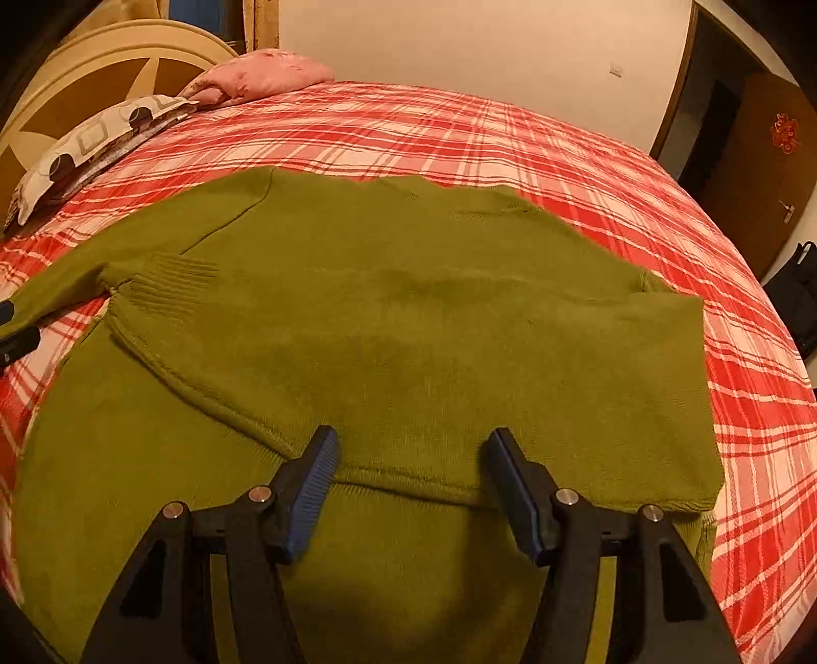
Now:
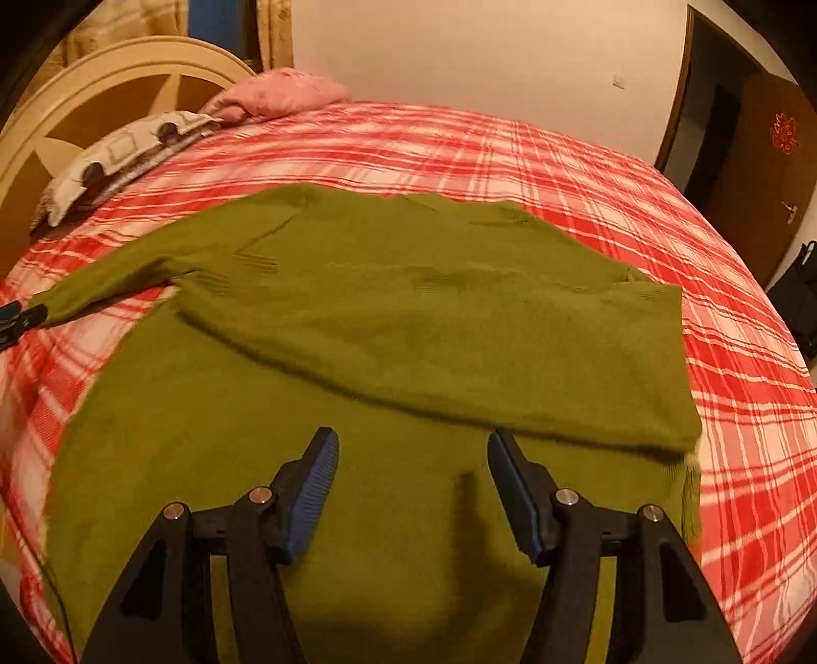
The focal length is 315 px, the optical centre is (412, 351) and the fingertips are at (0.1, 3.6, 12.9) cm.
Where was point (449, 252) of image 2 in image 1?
[429, 249]
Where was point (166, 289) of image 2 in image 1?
[105, 303]
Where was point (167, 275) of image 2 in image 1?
[106, 285]
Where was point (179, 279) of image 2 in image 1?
[115, 291]
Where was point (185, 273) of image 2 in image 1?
[121, 284]
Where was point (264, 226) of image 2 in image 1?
[218, 219]
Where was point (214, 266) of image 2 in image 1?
[151, 274]
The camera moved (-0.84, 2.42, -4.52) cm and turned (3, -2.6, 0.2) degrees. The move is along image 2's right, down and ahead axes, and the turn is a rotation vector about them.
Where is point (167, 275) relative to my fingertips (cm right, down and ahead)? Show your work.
Match in image 1: (106, 285)
Lens distortion: too large to triangulate
Depth by eye ≈ 20.3 cm
Right of the camera ≈ -21.0 cm
Down from the camera ≈ -6.5 cm
Offset = (right, down, depth) − fingertips = (-21.0, -6.5, 20.3) − (0.1, 3.6, 12.9) = (-21.1, -10.1, 7.4) cm
Is that point where the fingertips would close? no
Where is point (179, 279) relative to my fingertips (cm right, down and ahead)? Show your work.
Match in image 1: (115, 291)
Lens distortion: too large to triangulate
Depth by eye ≈ 19.7 cm
Right of the camera ≈ -18.7 cm
Down from the camera ≈ -5.8 cm
Offset = (right, down, depth) − fingertips = (-18.7, -5.8, 19.7) − (0.1, 3.6, 12.9) = (-18.8, -9.4, 6.8) cm
Is that point where the fingertips would close? no
